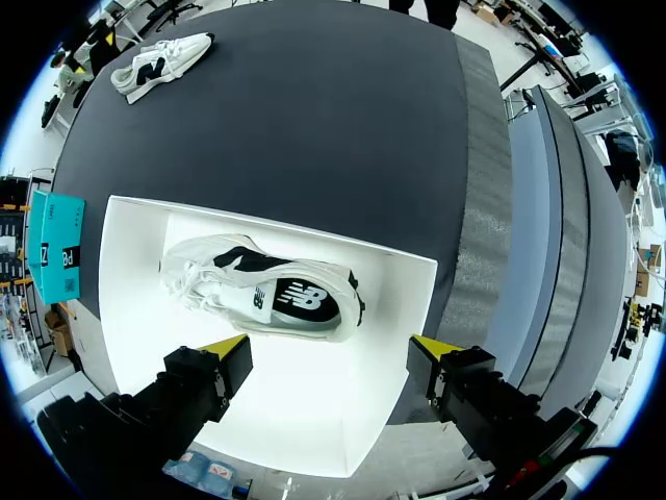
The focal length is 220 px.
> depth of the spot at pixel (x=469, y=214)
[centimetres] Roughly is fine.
31 cm
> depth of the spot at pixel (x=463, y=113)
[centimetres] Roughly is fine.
30 cm
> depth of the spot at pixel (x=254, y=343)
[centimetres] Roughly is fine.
31 cm
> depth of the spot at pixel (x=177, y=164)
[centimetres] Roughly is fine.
30 cm
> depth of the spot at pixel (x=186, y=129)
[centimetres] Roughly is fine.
29 cm
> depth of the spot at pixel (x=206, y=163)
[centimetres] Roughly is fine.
30 cm
